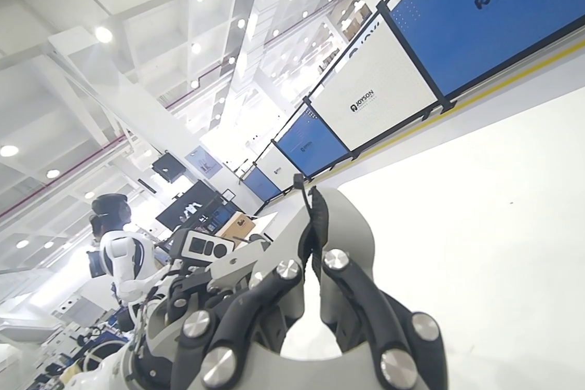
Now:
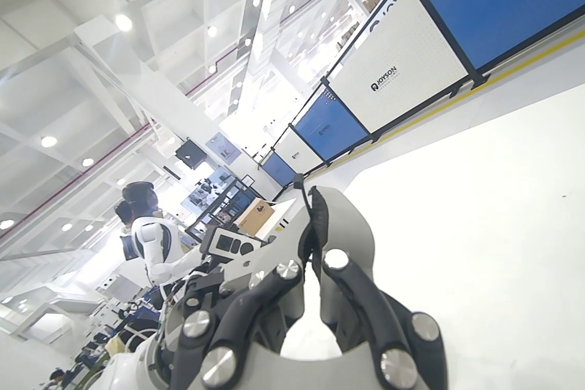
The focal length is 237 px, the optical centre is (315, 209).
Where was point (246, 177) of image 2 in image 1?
[227, 191]
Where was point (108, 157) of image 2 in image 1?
[76, 169]
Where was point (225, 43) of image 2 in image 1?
[209, 61]
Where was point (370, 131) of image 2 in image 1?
[350, 148]
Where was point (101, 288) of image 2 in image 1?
[58, 313]
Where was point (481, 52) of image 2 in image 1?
[449, 81]
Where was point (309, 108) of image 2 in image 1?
[291, 126]
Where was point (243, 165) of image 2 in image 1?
[223, 180]
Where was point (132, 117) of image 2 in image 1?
[106, 128]
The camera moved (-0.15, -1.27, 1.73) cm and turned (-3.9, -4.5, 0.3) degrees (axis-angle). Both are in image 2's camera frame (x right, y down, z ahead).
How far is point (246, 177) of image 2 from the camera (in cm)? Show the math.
In image 1: (227, 191)
Lens distortion: small
Without the rotation = (227, 191) rotated by (3.9, 4.5, -0.3) degrees = (247, 176)
Parallax in x = 247 − 246 = 1 px, too small to triangulate
Estimated depth ≈ 465.9 cm
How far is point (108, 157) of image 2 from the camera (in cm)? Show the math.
In image 1: (76, 169)
Lens distortion: too large to triangulate
Estimated depth ≈ 453.9 cm
